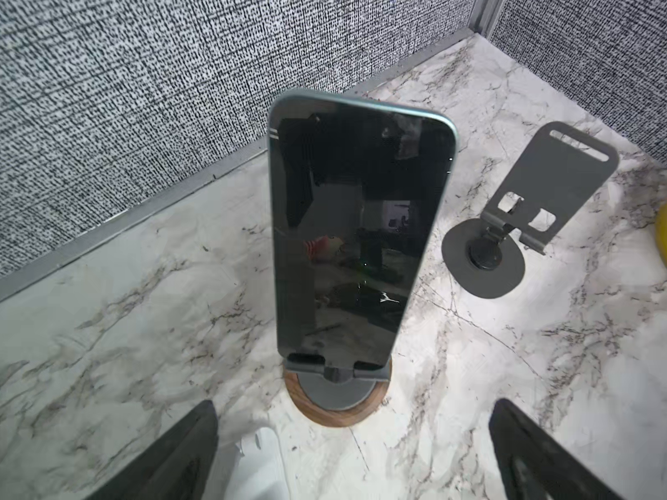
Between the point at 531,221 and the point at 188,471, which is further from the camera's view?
the point at 531,221

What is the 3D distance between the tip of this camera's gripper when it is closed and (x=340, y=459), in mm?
160

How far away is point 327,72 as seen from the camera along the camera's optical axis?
37.8 cm

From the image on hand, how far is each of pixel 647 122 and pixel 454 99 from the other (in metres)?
0.28

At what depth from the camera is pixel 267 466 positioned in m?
0.21

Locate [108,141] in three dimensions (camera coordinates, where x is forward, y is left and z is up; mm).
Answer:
(289, 215, 98)

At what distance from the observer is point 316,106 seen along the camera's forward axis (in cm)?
9.9

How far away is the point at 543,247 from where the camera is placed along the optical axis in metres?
0.22

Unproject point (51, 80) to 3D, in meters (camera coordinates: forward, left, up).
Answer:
(0.240, 0.220, 0.124)

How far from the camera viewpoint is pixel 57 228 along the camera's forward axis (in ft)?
1.02

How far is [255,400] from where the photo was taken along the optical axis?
236mm

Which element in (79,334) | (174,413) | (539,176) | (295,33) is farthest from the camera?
(295,33)

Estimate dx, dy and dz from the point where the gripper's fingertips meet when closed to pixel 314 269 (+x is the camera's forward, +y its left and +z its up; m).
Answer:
(0.046, 0.015, 0.044)

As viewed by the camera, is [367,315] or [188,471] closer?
[188,471]

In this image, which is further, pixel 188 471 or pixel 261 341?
pixel 261 341

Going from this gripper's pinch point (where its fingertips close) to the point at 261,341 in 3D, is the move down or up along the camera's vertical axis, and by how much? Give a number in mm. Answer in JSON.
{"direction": "down", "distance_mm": 24}

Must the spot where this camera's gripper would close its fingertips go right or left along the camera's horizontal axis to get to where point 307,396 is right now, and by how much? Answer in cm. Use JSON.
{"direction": "left", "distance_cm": 2.6}

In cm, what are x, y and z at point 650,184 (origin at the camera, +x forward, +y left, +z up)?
(31.6, -38.9, 7.6)

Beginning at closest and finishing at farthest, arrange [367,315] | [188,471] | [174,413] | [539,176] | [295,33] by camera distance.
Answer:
[188,471], [367,315], [539,176], [174,413], [295,33]

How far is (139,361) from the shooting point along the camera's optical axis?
252 mm

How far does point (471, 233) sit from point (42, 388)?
16.13 inches

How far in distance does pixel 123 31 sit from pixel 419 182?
0.925 feet

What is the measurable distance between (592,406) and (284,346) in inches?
10.60

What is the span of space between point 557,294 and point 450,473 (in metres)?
0.19

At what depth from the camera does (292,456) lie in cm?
21.9

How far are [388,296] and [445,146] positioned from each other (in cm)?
7.4

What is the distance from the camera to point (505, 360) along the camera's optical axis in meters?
0.24
